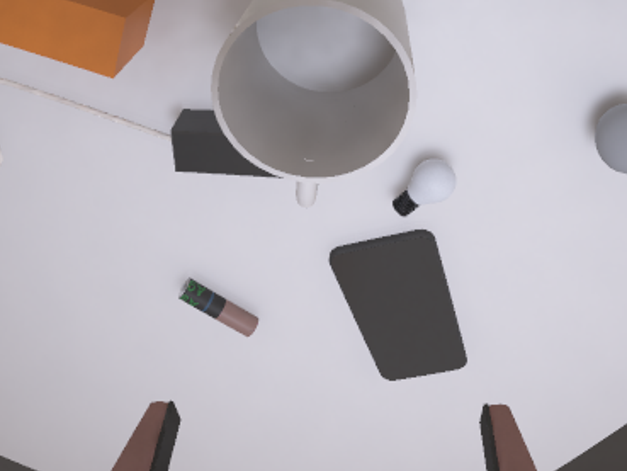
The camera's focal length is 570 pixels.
The block at [208, 147] appears at a camera distance of thirty-two centimetres.
In the comparison between the phone at [401, 303] and the bulb at [427, 186], the closer to the camera is the bulb.
Looking at pixel [180, 128] and pixel [259, 391], what sits nearer the lens is pixel [180, 128].
Between the mug at [318, 73] and pixel [276, 170], the more distant from the lens is the mug at [318, 73].
The estimated depth of pixel [97, 267] from the camera is forty-four centimetres.
The distance from the camera to pixel [102, 51] is twenty-seven centimetres.
Relative to the camera, pixel [65, 238] sits at a depth of forty-two centimetres.
